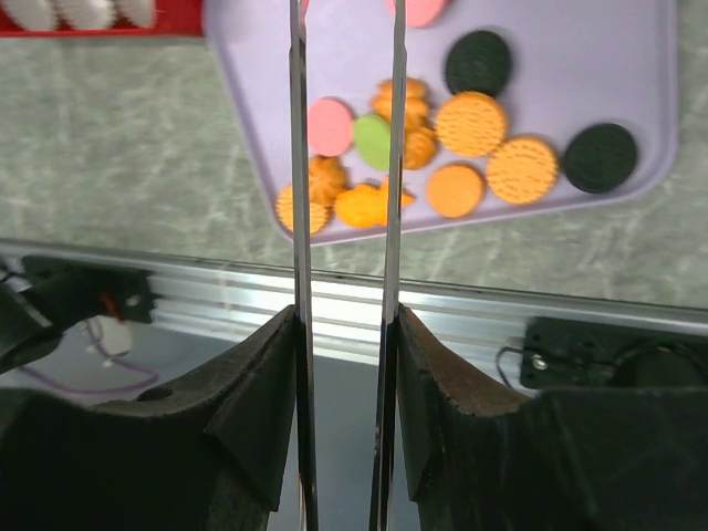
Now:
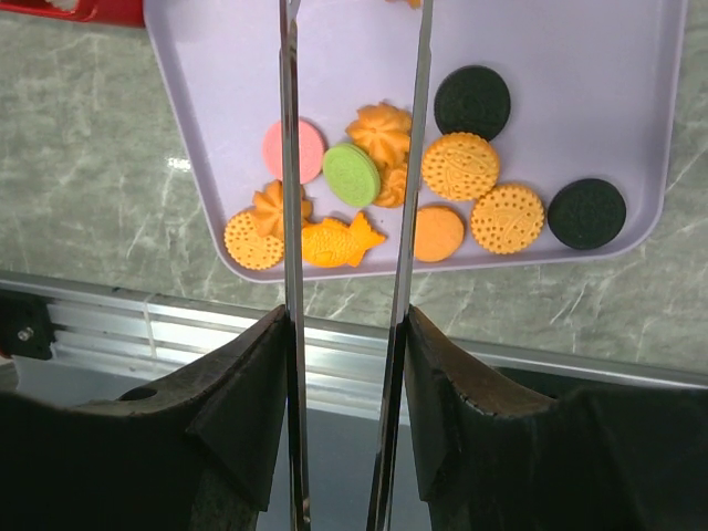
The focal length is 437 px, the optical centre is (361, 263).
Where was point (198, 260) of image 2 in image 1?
[259, 229]
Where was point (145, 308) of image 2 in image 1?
[221, 275]
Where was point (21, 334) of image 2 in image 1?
[129, 301]
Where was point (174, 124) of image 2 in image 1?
[233, 114]
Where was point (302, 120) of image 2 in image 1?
[331, 99]
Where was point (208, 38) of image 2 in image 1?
[255, 38]
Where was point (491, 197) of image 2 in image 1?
[503, 150]
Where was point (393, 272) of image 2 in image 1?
[421, 227]
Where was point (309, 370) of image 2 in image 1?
[358, 325]
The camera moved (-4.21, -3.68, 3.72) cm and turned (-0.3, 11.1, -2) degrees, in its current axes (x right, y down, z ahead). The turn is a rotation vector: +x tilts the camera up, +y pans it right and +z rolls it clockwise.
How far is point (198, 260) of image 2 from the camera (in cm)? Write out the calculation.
Match in image 1: (259, 229)
Lens distortion: small
Without the rotation = (259, 229) rotated by (0.3, -11.1, 2) degrees = (166, 219)
Disparity in y = 219 - 260 = -41 px
Pixels from centre = 219 - 263 = -44 px
Depth = (focal length * move down - pixels from centre * move ahead) / disparity = (437 * (-3.68) - (-44) * 3.72) / (-41) = (-1608.16 - (-163.68)) / (-41) = -1444.48 / (-41) = 35.2 cm
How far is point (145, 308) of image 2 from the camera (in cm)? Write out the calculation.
Match in image 1: (221, 275)
Lens distortion: small
Without the rotation = (221, 275) rotated by (0.3, -11.1, 2) degrees = (120, 267)
Disparity in y = 267 - 308 = -41 px
Pixels from centre = 267 - 263 = 4 px
Depth = (focal length * move down - pixels from centre * move ahead) / disparity = (437 * (-3.68) - 4 * 3.72) / (-41) = (-1608.16 - 14.88) / (-41) = -1623.04 / (-41) = 39.6 cm
